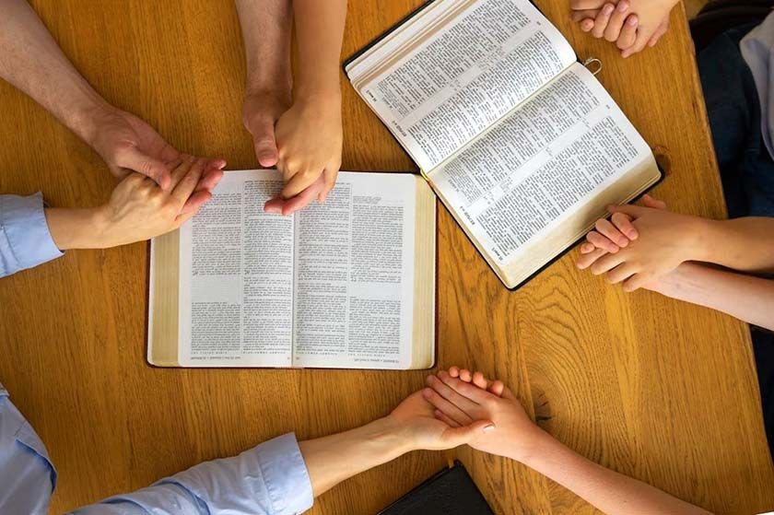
how long the open book on table near column 299, row 277 is? Reply in plain English. 31.0 centimeters, roughly.
